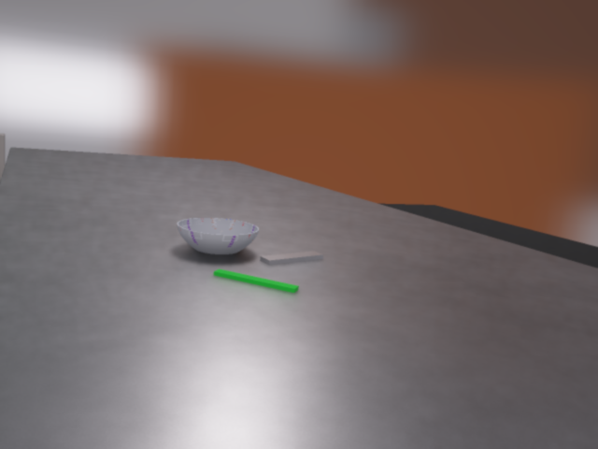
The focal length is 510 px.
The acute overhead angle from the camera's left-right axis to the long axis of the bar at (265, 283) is 21 deg.
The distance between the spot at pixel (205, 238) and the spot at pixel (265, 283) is 10.2 centimetres.
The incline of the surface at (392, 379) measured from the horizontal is 0 deg.
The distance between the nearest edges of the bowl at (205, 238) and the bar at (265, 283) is 5.0 centimetres.
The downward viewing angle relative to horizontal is 11 deg.
